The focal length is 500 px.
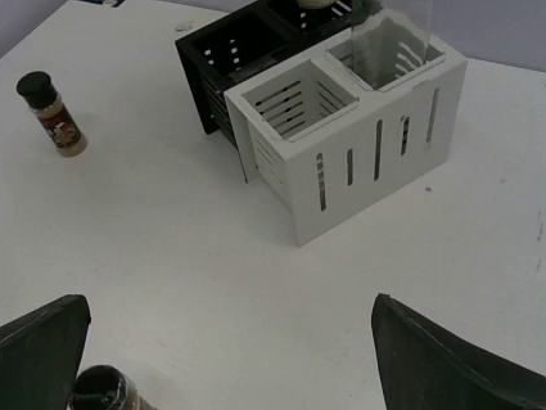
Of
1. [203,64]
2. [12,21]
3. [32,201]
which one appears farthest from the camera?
[12,21]

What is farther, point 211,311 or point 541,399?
point 211,311

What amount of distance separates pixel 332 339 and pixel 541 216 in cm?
23.7

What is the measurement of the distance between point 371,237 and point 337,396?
165 mm

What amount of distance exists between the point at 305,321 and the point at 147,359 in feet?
0.49

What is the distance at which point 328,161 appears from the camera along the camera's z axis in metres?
0.44

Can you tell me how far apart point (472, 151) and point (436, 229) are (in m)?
0.11

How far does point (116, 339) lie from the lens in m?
0.47

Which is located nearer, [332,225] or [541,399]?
[541,399]

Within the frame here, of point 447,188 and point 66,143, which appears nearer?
point 447,188

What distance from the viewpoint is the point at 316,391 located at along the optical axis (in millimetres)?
412

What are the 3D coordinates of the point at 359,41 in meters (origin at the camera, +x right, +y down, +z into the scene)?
(0.073, -0.138, 0.446)

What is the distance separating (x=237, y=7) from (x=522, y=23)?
1.308 feet

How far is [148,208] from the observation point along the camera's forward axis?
0.57 metres

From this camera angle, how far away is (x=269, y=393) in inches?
16.38

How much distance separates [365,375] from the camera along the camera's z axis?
415 mm

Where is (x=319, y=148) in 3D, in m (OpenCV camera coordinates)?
(0.038, -0.046, 0.425)

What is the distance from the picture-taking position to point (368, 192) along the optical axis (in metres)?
0.51

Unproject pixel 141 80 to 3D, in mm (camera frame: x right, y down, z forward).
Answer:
(-187, -176, 726)

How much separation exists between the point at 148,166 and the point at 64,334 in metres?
0.50

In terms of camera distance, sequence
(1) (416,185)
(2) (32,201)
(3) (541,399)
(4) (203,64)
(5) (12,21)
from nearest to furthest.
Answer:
1. (3) (541,399)
2. (4) (203,64)
3. (1) (416,185)
4. (2) (32,201)
5. (5) (12,21)

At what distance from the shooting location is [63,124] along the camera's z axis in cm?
61.4

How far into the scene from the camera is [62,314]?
0.420ft
